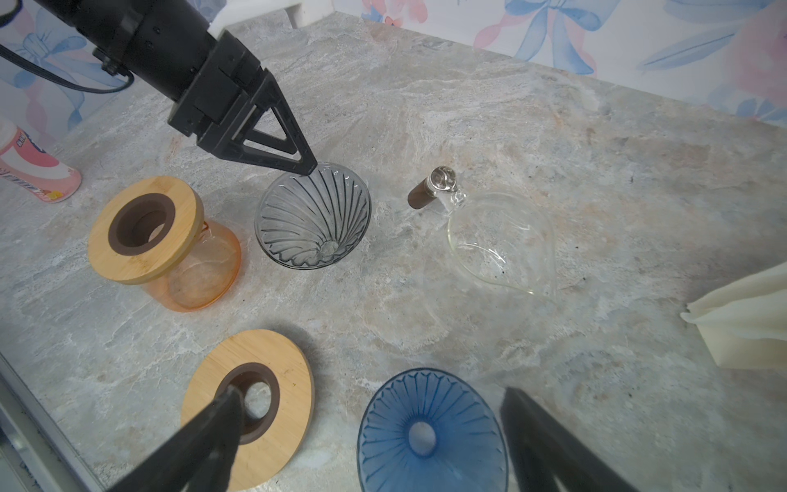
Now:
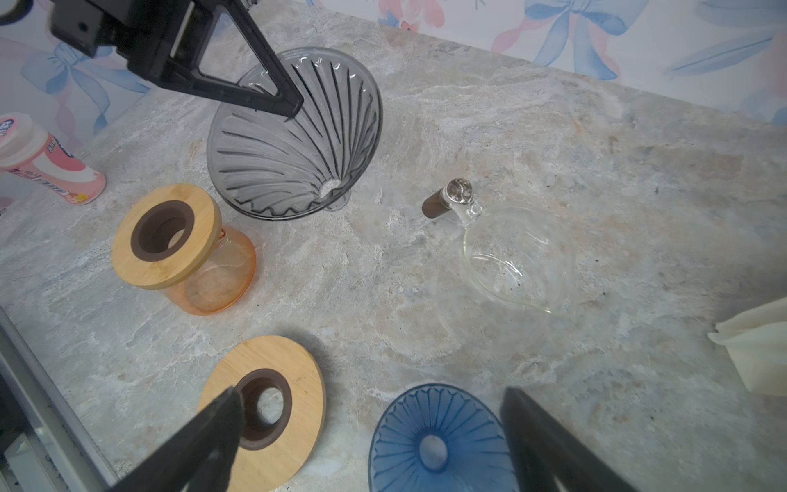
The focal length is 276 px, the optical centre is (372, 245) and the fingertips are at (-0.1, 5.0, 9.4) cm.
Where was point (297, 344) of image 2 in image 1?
[285, 337]
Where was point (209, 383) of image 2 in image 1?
[194, 380]
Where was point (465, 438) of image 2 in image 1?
[453, 421]
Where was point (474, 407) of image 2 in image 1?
[461, 390]
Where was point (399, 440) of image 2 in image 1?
[387, 426]
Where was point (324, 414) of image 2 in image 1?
[313, 406]
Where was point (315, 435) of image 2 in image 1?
[303, 427]
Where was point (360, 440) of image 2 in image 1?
[349, 430]
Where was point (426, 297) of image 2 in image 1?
[413, 287]
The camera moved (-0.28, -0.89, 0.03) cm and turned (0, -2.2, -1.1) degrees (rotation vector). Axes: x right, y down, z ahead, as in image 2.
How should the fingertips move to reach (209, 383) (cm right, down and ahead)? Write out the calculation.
Match in image 1: (194, 380)
Lens distortion: small
Corrected for the turn = (194, 380) rotated by (0, 2.2, 1.1) degrees = (206, 374)
Disparity in y = 374 − 383 = -9 px, too small to triangulate
Depth by eye ≈ 26.5 cm
Right of the camera ≈ -15.6 cm
Down from the camera ≈ 12.4 cm
From the fingertips = (right, down, depth) − fingertips = (-15.6, 12.4, 26.5) − (-0.1, 5.0, 9.4) = (-15.5, 7.4, 17.1) cm
If I closed now, would that point be between the fingertips? no
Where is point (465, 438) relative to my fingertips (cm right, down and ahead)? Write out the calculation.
Match in image 1: (453, 421)
Lens distortion: small, but non-square pixels can throw off triangulation
Depth by eye ≈ 21.2 cm
Right of the camera ≈ 7.2 cm
Down from the camera ≈ 13.9 cm
From the fingertips = (right, down, depth) − fingertips = (7.2, 13.9, 21.2) − (-0.1, 5.0, 9.4) = (7.3, 8.9, 11.8) cm
If I closed now, would that point be between the fingertips? no
